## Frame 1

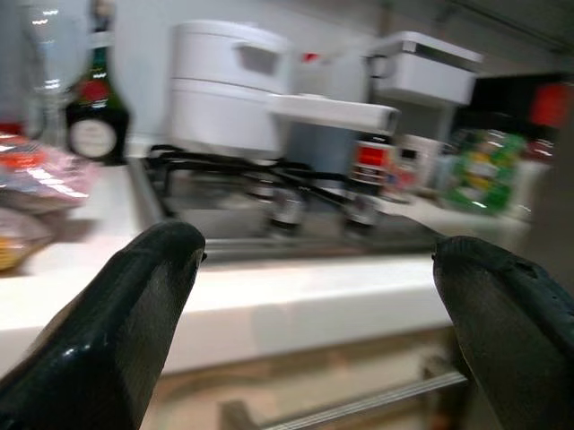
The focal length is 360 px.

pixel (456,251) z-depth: 0.090 m.
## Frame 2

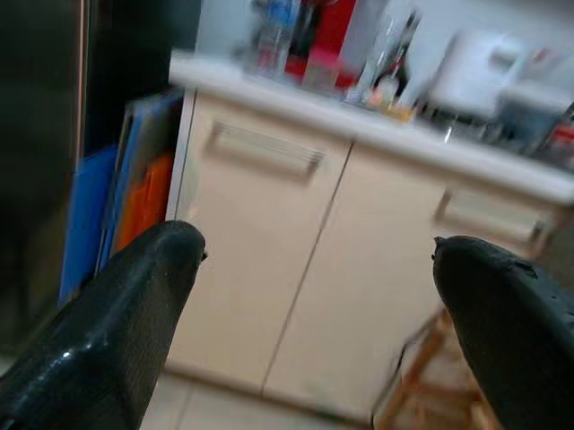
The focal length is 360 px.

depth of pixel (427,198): 0.636 m.
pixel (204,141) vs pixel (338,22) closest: Pixel (204,141).
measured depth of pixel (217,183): 0.655 m.
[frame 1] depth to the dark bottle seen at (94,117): 0.525 m.
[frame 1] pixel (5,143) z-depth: 0.212 m.
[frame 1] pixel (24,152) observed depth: 0.216 m.
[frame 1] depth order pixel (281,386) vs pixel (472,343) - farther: Pixel (281,386).
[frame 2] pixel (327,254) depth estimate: 0.694 m.
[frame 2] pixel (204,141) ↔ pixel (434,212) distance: 0.426 m.
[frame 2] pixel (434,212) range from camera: 0.646 m.
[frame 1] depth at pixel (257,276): 0.233 m.
